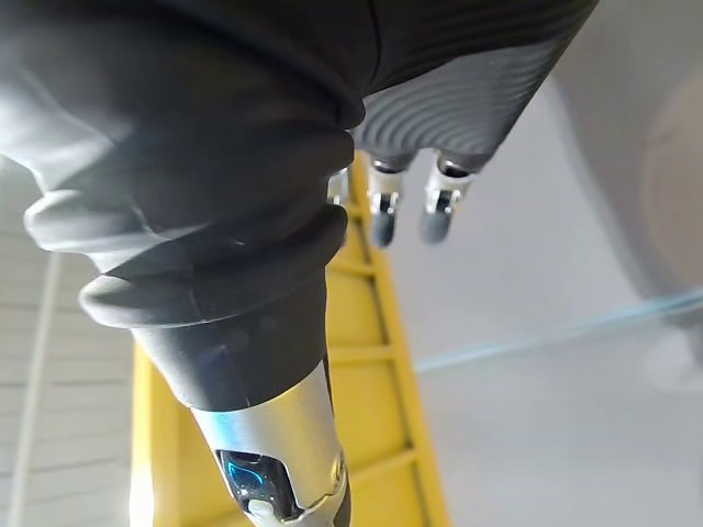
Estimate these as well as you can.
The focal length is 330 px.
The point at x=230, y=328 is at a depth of seven centimetres.
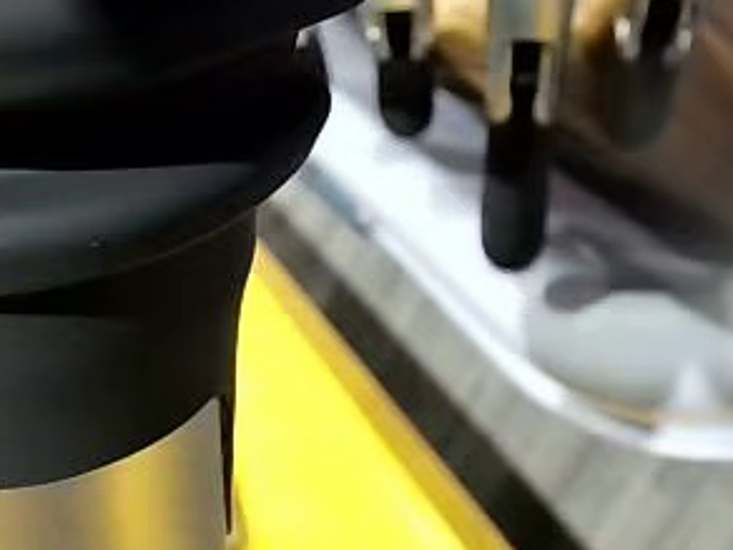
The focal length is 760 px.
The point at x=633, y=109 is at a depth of fourteen centimetres.
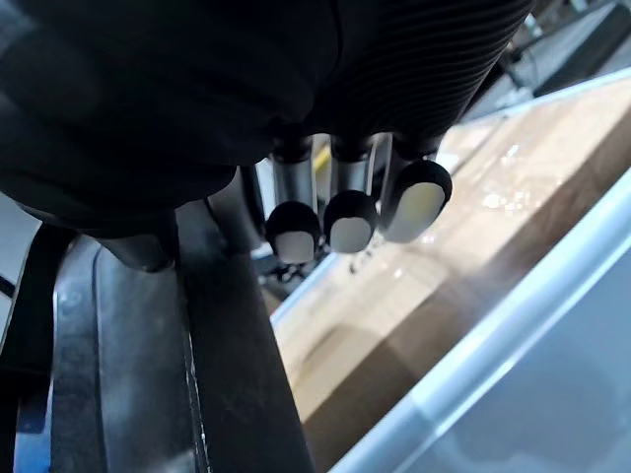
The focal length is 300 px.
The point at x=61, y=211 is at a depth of six centimetres.
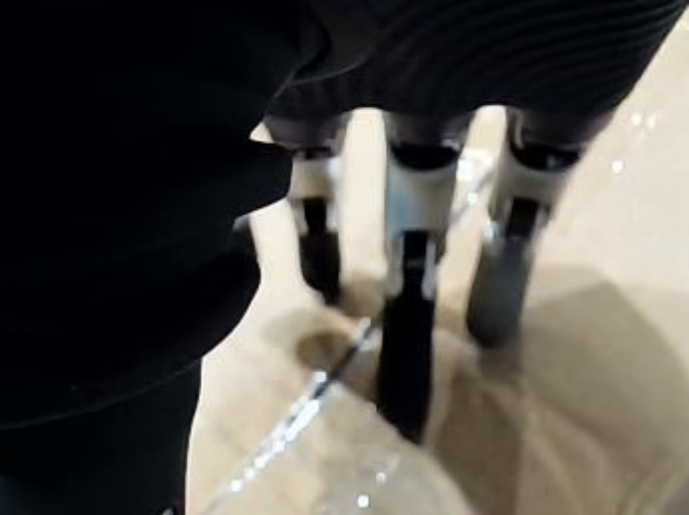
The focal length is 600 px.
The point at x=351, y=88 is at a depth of nine centimetres.
